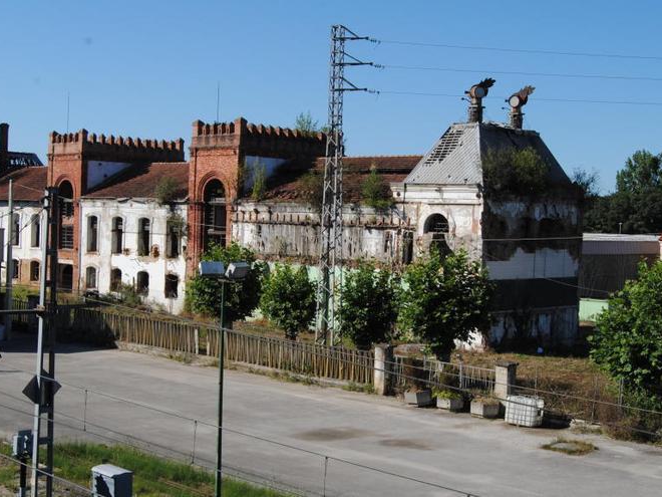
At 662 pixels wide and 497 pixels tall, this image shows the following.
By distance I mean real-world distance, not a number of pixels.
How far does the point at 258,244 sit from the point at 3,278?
2188 cm

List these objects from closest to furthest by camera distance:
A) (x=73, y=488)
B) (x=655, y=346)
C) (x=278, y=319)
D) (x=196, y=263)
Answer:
(x=73, y=488)
(x=655, y=346)
(x=278, y=319)
(x=196, y=263)

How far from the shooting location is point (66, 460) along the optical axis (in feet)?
66.8

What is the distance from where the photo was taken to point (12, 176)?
62287 mm

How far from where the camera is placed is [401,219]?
129ft

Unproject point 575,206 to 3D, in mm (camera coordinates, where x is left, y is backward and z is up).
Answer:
(-10965, -41615, 1892)

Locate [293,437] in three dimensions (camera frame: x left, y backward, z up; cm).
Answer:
(97, -2382, -486)

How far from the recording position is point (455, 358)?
3434cm

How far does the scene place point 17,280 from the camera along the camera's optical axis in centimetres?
5859

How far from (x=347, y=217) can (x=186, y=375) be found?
11994mm

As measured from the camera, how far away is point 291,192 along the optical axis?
145 feet

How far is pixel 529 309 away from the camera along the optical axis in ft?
128

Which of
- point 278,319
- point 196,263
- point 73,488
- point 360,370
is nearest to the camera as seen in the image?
point 73,488

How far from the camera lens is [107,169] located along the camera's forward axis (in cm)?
5536

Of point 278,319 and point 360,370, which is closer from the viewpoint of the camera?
point 360,370

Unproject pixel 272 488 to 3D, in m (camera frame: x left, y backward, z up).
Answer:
(1.19, -18.66, -4.85)

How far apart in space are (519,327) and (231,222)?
1558cm

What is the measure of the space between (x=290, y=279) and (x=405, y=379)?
7889 millimetres

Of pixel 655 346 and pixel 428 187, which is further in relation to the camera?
pixel 428 187

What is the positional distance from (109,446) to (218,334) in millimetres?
13253

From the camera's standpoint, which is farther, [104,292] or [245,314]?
[104,292]

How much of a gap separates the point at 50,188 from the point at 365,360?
15.7m

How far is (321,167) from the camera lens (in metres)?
45.5
